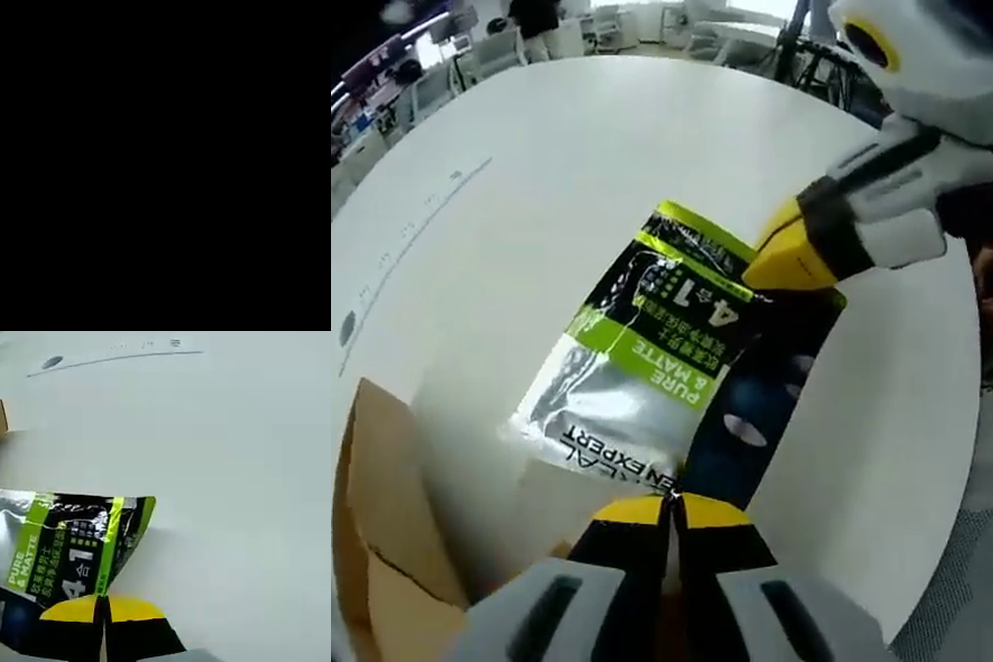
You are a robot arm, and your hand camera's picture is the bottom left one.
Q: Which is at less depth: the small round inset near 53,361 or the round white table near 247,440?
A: The round white table
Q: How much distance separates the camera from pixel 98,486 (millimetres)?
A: 184 mm
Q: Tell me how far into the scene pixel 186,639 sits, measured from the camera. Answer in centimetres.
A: 12.3 cm
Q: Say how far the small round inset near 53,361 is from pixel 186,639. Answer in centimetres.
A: 43.0 cm
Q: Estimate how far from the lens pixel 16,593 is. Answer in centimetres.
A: 13.0 cm
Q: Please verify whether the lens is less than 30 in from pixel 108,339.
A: Yes
